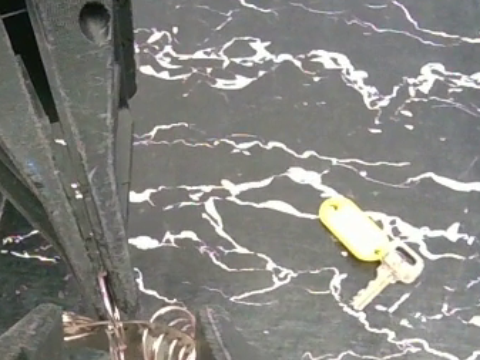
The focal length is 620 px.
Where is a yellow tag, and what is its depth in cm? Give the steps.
Location: (346, 222)
Edge pixels: (326, 200), (383, 257)
Size in the image = √((383 - 326)² + (257 - 200)²) = 81 px
Actual size ≈ 4.9 cm
Distance = focal length · actual size / size in the image = 620 · 4.9 / 81 = 37.5 cm
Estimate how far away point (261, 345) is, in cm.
33.6
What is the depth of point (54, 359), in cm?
13.2
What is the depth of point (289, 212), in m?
0.378
